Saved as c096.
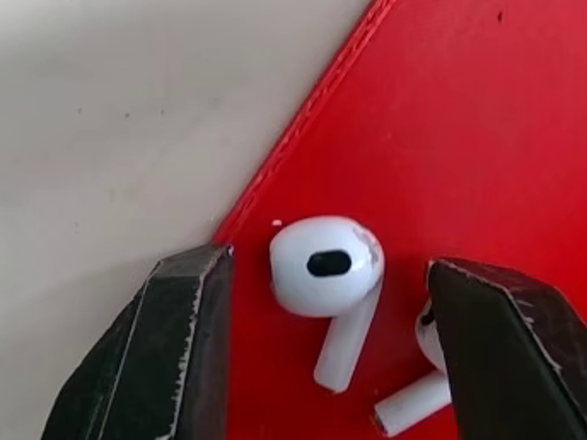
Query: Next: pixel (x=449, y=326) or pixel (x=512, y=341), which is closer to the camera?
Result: Pixel (x=512, y=341).
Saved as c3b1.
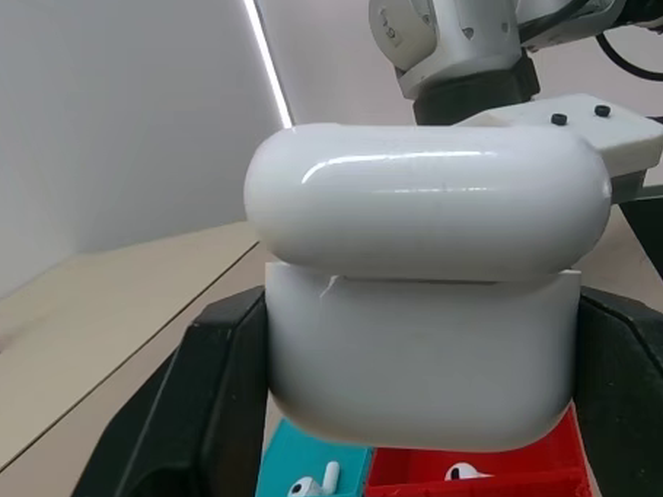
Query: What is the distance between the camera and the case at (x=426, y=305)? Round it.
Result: 0.09 m.
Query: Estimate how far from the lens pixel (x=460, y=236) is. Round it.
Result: 0.08 m.
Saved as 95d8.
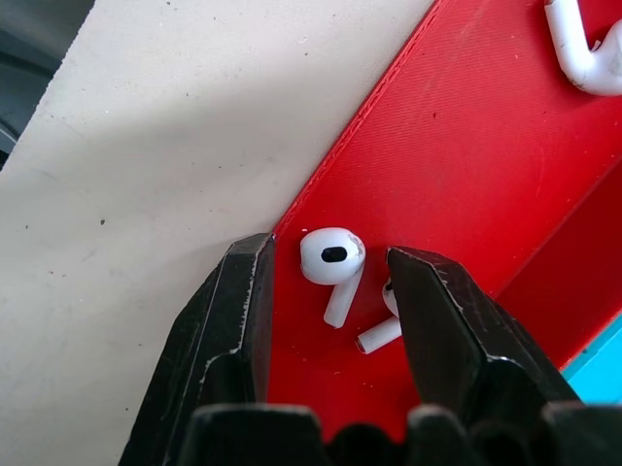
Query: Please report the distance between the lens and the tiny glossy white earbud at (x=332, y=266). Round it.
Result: 0.10 m.
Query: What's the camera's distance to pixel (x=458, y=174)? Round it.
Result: 0.11 m.
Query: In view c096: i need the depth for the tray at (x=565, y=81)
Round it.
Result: 0.11 m.
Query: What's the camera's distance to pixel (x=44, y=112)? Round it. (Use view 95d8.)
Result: 0.09 m.
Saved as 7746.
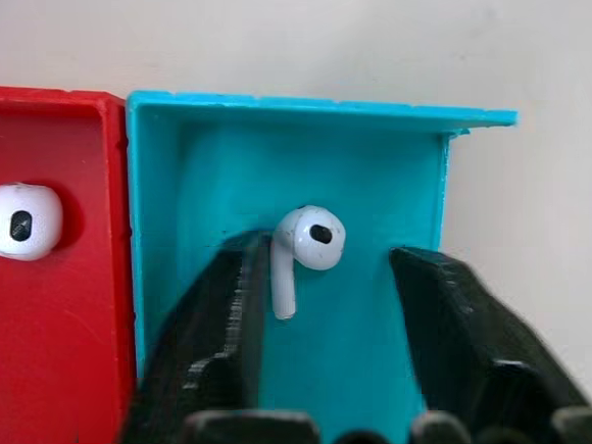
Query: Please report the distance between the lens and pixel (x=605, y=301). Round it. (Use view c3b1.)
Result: 0.09 m.
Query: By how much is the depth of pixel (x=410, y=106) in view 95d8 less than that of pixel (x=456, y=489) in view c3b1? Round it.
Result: 0.08 m.
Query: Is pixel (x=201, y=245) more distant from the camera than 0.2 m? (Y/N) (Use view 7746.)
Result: N.
